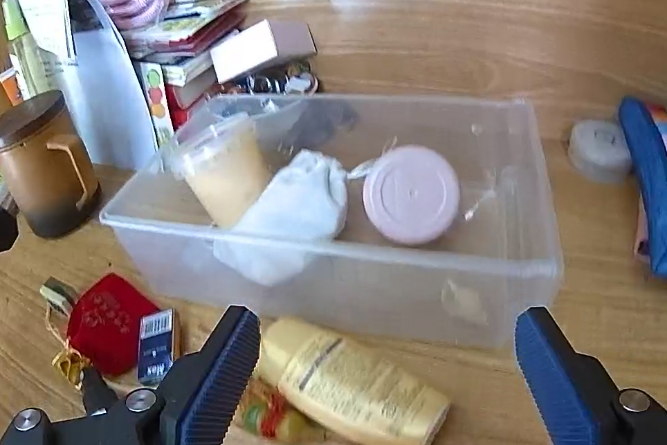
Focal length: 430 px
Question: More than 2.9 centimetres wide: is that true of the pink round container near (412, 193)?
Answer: yep

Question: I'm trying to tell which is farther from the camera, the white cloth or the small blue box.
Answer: the white cloth

